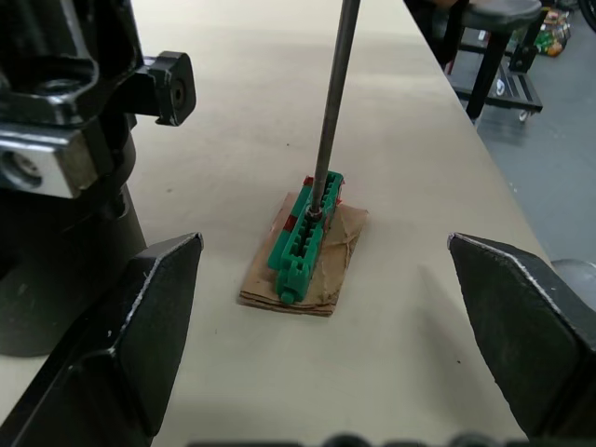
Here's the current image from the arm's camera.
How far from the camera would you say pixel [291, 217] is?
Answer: 115 millimetres
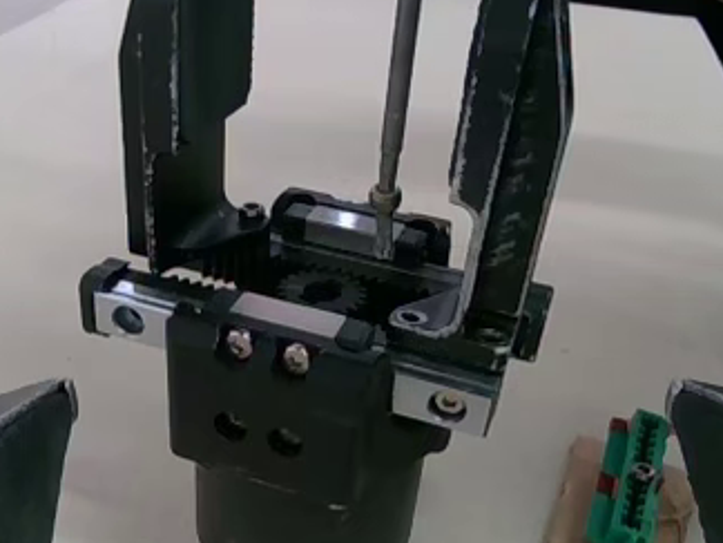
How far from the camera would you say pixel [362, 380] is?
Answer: 134 millimetres
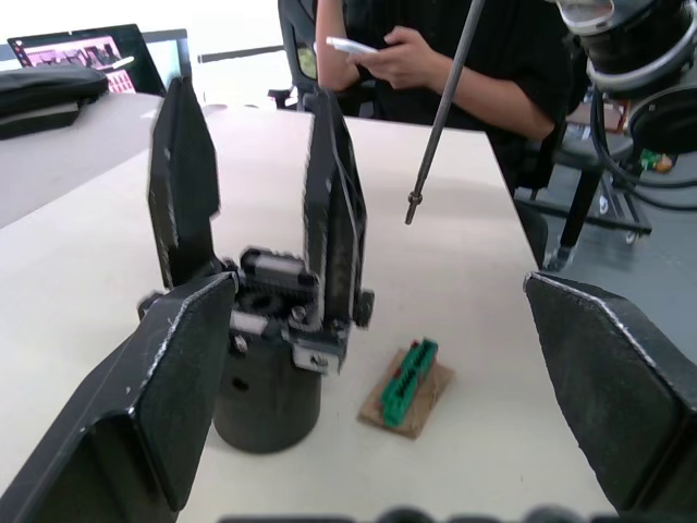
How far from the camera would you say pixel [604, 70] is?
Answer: 289 millimetres
